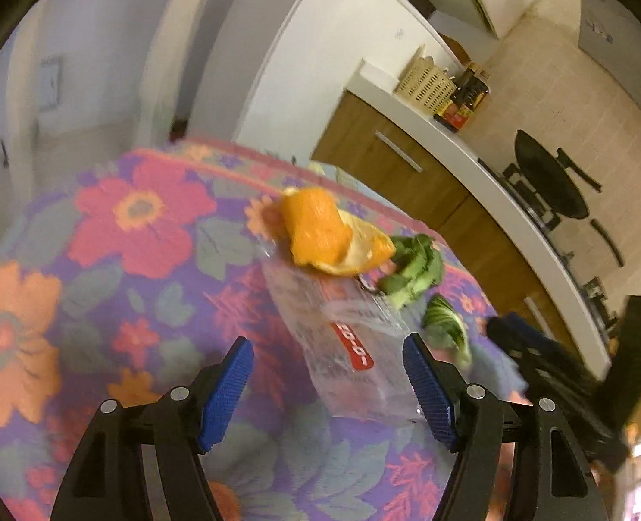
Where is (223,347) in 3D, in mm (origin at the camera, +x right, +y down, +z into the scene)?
(-58, 51, 144)

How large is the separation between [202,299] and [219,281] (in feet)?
0.06

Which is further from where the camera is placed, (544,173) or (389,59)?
(389,59)

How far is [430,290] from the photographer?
0.27m

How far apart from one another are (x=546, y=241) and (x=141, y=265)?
2.125 ft

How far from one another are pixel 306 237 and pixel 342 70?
547 mm

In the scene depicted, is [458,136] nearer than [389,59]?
No

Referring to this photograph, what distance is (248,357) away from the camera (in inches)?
4.29

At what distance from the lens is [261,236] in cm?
21.4

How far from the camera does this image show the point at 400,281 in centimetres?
22.3

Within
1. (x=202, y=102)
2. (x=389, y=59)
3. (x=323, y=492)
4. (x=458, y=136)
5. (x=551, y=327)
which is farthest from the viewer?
(x=458, y=136)

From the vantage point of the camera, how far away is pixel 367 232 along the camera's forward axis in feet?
0.69

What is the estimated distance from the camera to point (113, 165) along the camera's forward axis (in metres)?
0.19

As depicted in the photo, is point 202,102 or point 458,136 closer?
point 202,102

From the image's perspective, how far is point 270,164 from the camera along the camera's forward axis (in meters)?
0.29

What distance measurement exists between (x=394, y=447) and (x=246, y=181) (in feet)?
0.86

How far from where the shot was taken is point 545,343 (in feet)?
0.54

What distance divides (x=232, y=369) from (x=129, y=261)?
119 mm

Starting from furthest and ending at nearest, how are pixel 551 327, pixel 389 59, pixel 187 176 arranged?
1. pixel 389 59
2. pixel 551 327
3. pixel 187 176

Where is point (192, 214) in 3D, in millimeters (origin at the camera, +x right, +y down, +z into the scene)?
(-104, -38, 196)

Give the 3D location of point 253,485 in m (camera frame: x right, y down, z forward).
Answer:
(-0.037, 0.117, 0.098)

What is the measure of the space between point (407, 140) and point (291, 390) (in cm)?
54.1

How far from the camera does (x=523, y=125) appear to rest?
0.69m
